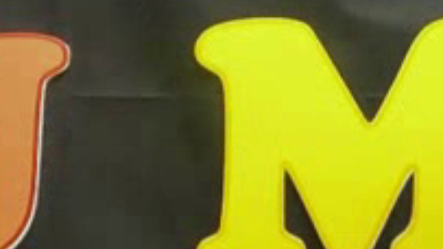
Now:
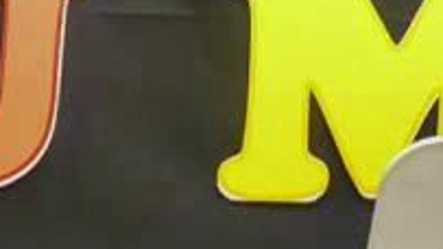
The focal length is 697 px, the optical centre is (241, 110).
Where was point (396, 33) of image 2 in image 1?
[369, 111]
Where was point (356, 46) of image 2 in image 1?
[330, 126]
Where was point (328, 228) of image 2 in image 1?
out of view
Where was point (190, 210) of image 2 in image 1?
out of view
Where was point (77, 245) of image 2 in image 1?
out of view
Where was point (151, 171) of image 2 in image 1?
out of view
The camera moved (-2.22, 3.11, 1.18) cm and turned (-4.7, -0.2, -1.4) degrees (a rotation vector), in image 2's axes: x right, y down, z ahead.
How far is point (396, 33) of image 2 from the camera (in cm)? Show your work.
In image 1: (369, 111)
Lens distortion: too large to triangulate
Depth ≈ 68.6 cm
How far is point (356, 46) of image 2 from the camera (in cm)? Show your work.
In image 1: (330, 126)
Lens distortion: too large to triangulate
Depth ≈ 67.4 cm
